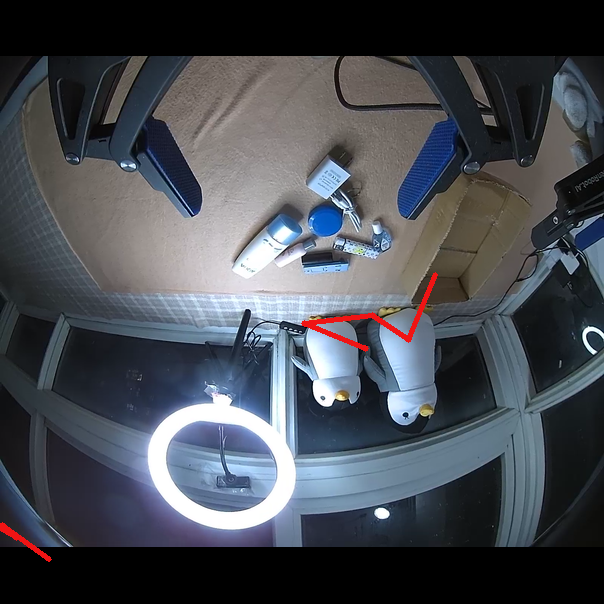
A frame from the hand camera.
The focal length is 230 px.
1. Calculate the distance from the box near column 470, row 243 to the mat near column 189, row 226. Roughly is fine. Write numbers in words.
Fifty-one centimetres.
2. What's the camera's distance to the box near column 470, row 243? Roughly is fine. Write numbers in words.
Thirty-six centimetres.
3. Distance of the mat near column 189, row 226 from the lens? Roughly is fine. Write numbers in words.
Thirty-three centimetres.
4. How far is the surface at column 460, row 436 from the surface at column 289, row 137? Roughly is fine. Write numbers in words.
Seventy-one centimetres.
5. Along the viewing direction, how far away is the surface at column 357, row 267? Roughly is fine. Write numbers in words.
Forty-two centimetres.
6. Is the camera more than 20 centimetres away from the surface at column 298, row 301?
Yes.
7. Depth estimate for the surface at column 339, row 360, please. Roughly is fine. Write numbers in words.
Forty-seven centimetres.
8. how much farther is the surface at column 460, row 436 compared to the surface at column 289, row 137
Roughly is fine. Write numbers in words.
Fifteen centimetres.
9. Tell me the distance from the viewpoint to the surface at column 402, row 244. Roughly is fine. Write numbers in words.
Thirty-seven centimetres.
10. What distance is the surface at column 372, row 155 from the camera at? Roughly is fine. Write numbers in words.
Twenty-six centimetres.
